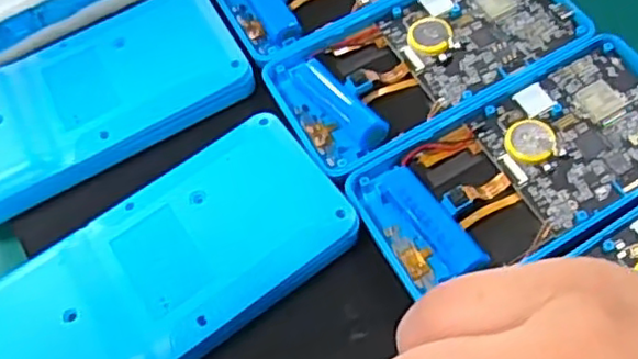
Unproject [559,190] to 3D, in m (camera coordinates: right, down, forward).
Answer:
(0.094, 0.004, 0.276)

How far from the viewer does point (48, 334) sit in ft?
0.893

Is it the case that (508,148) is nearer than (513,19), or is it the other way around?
(508,148)

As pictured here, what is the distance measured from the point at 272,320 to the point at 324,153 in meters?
0.071

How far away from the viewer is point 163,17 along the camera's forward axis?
343mm

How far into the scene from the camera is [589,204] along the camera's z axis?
271 mm

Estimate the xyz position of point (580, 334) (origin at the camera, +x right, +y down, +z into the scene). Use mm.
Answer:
(50, 30, 137)

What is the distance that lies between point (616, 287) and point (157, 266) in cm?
18.1

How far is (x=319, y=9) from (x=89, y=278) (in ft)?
0.517

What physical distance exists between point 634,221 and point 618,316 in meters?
0.139

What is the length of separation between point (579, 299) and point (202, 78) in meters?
0.219

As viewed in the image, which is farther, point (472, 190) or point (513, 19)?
point (513, 19)

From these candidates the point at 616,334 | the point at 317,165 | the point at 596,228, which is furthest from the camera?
the point at 317,165

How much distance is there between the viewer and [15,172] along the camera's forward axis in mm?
314

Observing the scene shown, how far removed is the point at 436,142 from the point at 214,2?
131mm

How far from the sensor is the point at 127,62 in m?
0.333

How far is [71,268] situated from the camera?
0.286 metres

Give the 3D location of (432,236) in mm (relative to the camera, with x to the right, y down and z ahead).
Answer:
(42, 21, 265)

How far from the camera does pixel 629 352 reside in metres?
0.134

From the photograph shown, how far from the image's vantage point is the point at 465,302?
15.1 cm

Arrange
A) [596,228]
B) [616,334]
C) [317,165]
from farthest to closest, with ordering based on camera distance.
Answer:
[317,165] → [596,228] → [616,334]

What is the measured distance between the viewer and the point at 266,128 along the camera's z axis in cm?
30.3
